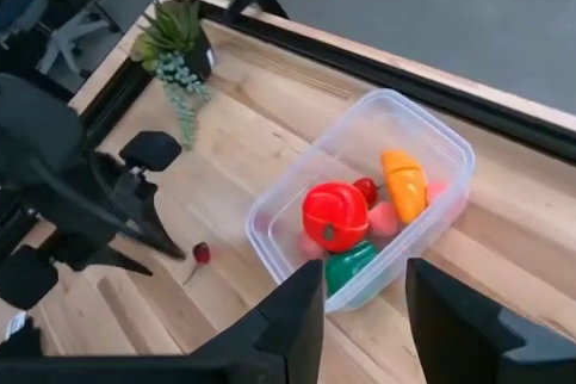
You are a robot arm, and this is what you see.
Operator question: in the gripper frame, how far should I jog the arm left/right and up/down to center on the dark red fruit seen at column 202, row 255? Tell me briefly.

Go 0.161 metres left and 0.149 metres down.

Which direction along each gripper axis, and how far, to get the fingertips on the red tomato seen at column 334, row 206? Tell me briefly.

It's 0.010 metres left, 0.056 metres down and 0.206 metres forward.

